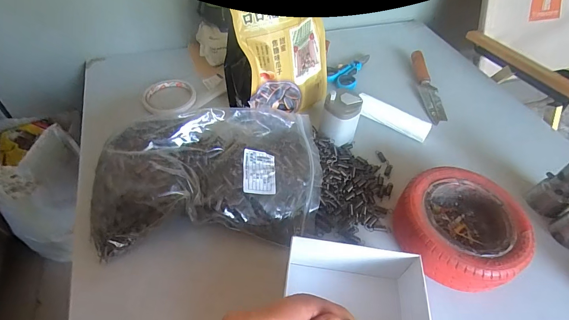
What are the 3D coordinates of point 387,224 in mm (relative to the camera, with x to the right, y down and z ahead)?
(138, 87, 433)

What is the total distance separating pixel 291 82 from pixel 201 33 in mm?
250

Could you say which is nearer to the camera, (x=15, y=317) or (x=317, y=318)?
(x=317, y=318)

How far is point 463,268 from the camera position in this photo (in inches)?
13.67

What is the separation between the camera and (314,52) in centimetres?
50.4

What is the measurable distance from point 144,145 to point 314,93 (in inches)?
11.16

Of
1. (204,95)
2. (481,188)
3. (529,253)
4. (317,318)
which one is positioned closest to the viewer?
(317,318)

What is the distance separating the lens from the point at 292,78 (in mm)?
482

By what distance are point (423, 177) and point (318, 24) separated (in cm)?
27.0

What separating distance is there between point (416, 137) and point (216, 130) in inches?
12.94

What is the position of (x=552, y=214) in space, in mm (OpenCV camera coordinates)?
(372, 76, 450)

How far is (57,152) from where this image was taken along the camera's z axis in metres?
0.596

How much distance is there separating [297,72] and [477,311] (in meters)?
0.381

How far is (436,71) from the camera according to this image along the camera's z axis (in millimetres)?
681

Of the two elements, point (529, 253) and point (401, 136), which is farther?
point (401, 136)

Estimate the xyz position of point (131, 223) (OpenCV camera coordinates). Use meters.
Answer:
(-0.167, 0.069, 0.355)

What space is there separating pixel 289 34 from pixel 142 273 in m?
0.354

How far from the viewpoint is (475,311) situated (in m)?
0.368

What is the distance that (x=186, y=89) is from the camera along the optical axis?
585 millimetres

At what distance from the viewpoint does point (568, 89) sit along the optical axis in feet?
1.777

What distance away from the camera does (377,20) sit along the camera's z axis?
784 mm

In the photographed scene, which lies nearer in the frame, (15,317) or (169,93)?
(169,93)

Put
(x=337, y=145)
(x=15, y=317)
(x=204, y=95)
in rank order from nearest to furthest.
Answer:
(x=337, y=145) → (x=204, y=95) → (x=15, y=317)
